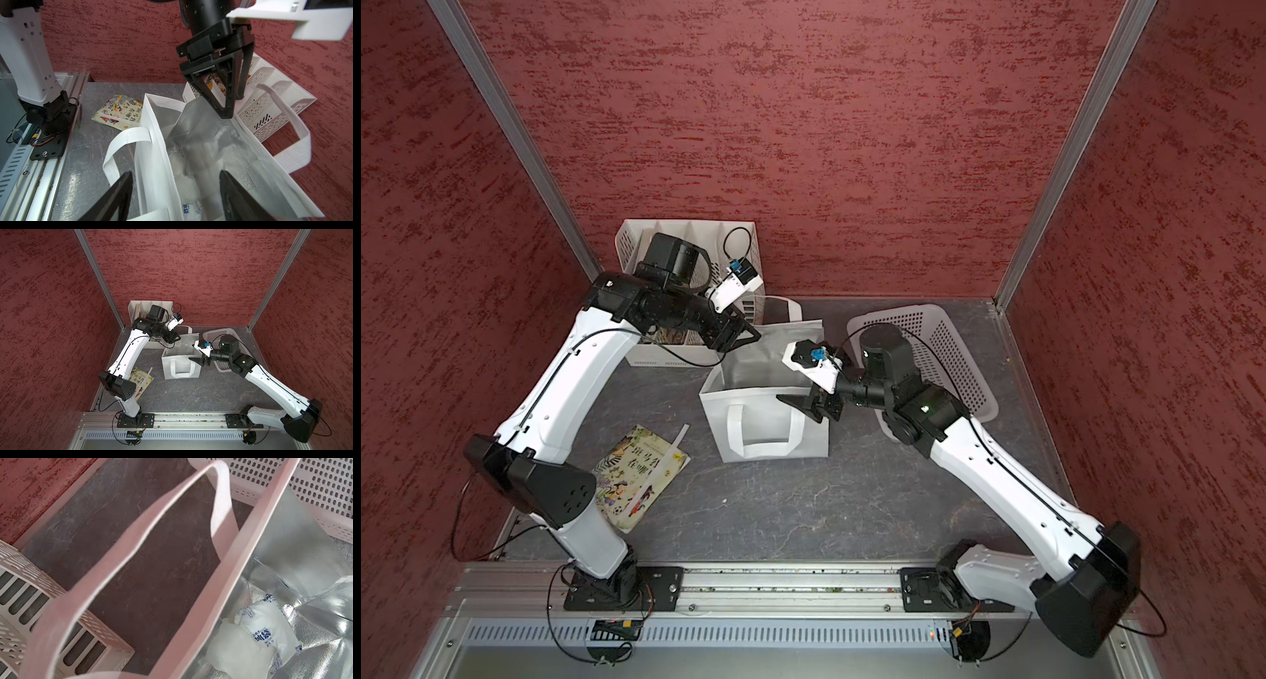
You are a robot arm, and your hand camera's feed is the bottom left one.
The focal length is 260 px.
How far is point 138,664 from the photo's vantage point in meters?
0.40

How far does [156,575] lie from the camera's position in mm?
441

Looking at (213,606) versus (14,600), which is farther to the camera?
(14,600)

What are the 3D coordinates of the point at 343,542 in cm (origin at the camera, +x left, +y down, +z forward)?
(-29.0, -4.3, 40.5)

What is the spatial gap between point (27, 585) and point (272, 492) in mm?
431

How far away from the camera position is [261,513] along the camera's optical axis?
0.458 ft

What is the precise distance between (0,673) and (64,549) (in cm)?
18.8

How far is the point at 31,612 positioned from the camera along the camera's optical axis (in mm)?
452

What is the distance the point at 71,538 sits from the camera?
19.06 inches

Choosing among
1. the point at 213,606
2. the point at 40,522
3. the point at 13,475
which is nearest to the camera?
the point at 213,606

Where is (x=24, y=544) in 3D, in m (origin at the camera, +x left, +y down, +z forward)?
(0.246, -0.038, 0.499)

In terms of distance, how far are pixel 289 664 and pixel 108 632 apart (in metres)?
0.26

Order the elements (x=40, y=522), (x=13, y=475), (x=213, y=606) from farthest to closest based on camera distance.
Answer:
(x=40, y=522)
(x=13, y=475)
(x=213, y=606)

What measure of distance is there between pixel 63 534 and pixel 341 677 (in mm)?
493

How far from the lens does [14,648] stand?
393mm

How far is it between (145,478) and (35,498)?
18.6 centimetres

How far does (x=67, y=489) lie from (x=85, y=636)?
25.7 cm

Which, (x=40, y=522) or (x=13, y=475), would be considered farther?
(x=40, y=522)

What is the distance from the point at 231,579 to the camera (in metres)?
0.13

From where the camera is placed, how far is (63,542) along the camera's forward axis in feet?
1.59

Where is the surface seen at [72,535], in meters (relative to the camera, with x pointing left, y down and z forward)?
(0.167, -0.053, 0.486)

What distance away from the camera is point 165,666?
127 millimetres
